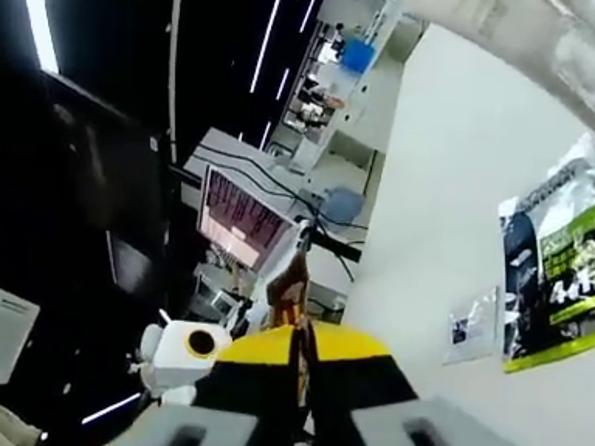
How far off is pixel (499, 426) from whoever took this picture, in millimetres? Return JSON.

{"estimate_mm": 161}

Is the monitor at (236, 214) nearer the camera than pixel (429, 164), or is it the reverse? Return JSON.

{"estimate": "pixel (429, 164)"}

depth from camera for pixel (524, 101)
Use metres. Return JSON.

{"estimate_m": 0.282}

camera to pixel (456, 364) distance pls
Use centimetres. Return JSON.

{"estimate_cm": 24.5}

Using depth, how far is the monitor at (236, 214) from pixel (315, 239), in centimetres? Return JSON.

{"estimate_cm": 21.7}

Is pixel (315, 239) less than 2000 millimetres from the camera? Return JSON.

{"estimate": true}

